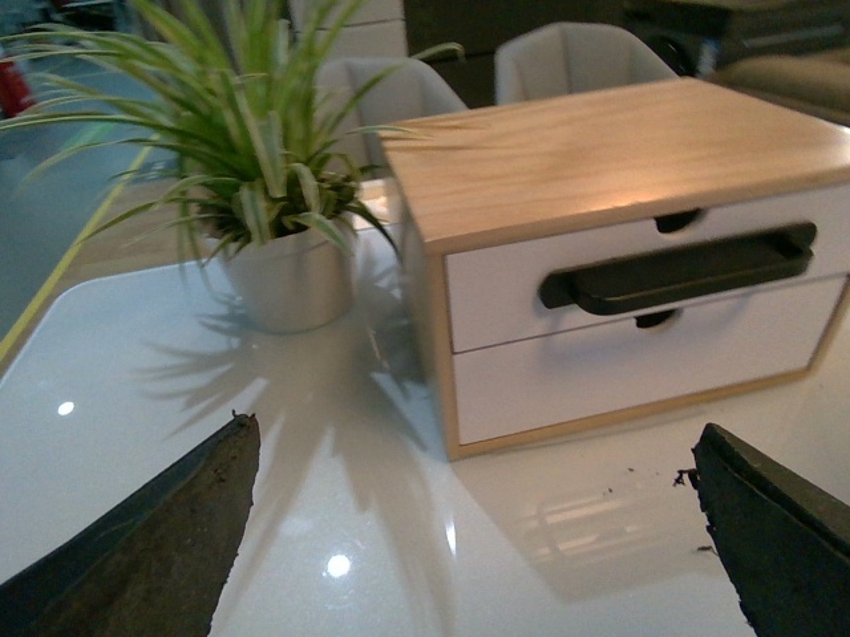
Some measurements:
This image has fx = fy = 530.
**Question:** left shift needed to align gripper with the drawer located at column 574, row 374? Yes or no?
**Answer:** No.

**Question:** find the forward offset of the drawer located at column 574, row 374 from the fingertips along the tool axis
Report lengths in inches.
**Answer:** ~10.3 inches.

